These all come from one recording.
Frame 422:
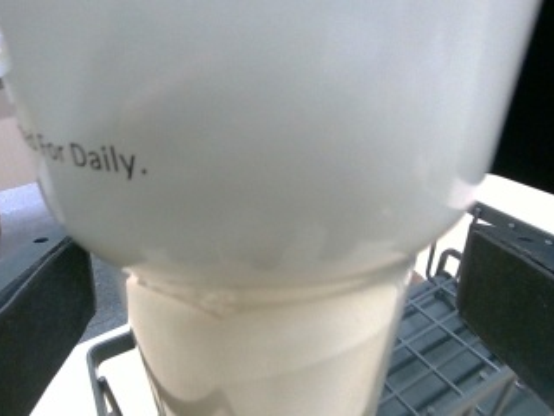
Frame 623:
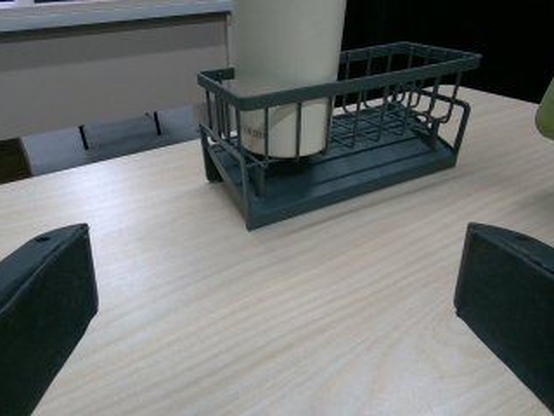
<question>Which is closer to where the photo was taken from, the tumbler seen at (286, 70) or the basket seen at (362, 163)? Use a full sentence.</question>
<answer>Of the tumbler seen at (286, 70) and the basket seen at (362, 163), the lower depth value goes to the tumbler.</answer>
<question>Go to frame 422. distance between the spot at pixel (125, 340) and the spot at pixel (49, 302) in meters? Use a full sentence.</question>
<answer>The distance of the spot at pixel (125, 340) from the spot at pixel (49, 302) is about 0.099m.</answer>
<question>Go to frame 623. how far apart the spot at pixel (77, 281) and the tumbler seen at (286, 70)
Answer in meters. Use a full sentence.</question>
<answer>The segment joining the spot at pixel (77, 281) and the tumbler seen at (286, 70) has a length of 0.217m.</answer>
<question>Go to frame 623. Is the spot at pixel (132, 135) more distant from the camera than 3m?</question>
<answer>No</answer>
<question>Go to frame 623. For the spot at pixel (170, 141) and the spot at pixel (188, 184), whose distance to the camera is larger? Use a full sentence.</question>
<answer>Between the spot at pixel (188, 184) and the spot at pixel (170, 141), the one that lies farther from the camera is the spot at pixel (170, 141).</answer>
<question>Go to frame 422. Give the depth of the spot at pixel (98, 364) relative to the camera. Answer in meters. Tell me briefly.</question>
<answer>The depth at the spot at pixel (98, 364) is 0.147m.</answer>
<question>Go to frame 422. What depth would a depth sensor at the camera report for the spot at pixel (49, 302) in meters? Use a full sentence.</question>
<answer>Seen from the camera, the spot at pixel (49, 302) lies at a depth of 0.070m.</answer>
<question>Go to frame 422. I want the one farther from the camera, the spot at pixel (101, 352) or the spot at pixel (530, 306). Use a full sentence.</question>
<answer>Looking at the spot at pixel (101, 352) and the spot at pixel (530, 306), the one further back is the spot at pixel (101, 352).</answer>
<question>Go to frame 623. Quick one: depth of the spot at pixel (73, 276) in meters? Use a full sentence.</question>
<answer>The distance from the camera to the spot at pixel (73, 276) is 0.078m.</answer>
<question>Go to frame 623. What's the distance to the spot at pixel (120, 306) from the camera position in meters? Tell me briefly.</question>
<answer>The spot at pixel (120, 306) sits 0.227m from the camera.</answer>
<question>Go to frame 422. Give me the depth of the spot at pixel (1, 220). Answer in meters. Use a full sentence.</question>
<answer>The range from the camera to the spot at pixel (1, 220) is 1.627m.</answer>
